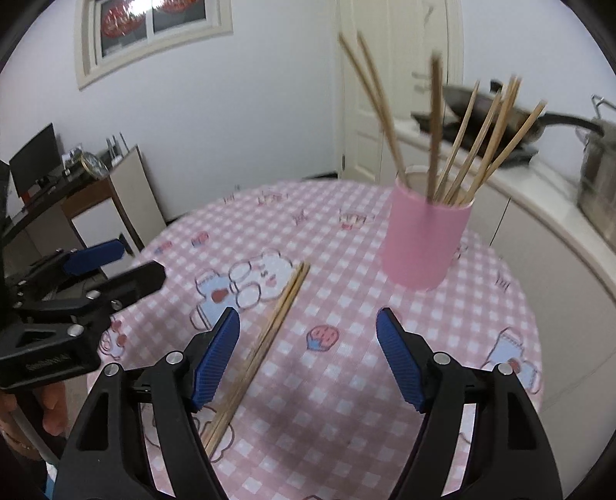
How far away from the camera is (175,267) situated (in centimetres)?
28.6

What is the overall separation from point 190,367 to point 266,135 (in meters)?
1.627

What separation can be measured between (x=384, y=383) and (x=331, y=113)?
1.740 m

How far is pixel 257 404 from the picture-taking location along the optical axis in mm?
161

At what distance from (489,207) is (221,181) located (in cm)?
155.5

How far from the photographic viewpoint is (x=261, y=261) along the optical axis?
28.6 cm

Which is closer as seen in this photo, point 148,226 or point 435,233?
point 435,233

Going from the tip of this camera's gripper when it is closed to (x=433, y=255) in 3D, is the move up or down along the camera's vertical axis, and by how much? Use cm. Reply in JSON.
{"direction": "up", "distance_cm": 3.2}

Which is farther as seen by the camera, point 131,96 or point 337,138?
point 337,138

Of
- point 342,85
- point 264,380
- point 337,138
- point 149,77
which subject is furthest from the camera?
point 337,138

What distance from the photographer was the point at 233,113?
1272 mm

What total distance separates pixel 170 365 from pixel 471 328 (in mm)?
253

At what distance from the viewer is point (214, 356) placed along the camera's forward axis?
0.081 metres

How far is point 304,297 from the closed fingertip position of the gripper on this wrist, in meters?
0.114

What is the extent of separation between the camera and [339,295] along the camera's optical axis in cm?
24.1

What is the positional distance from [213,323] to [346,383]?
14.2cm

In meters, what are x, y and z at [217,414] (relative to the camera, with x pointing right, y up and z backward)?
(-0.073, -0.134, -0.151)

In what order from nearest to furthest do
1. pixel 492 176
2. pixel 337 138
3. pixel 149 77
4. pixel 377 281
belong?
pixel 377 281
pixel 492 176
pixel 149 77
pixel 337 138

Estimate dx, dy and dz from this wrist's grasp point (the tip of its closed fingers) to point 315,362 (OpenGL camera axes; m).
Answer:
(0.007, -0.059, -0.060)

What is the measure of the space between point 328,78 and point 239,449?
5.939 feet

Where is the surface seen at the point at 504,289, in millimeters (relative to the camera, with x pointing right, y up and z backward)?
(247, -48, -219)

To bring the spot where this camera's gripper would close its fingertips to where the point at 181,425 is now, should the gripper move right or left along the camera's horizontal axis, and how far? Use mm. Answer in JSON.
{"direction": "left", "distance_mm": 34}

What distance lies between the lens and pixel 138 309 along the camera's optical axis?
234 millimetres

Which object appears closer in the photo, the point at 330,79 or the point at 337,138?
the point at 330,79

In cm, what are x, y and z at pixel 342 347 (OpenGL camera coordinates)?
(3.2, -8.5, -19.8)

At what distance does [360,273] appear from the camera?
0.263 m

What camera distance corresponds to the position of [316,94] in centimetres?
138.7
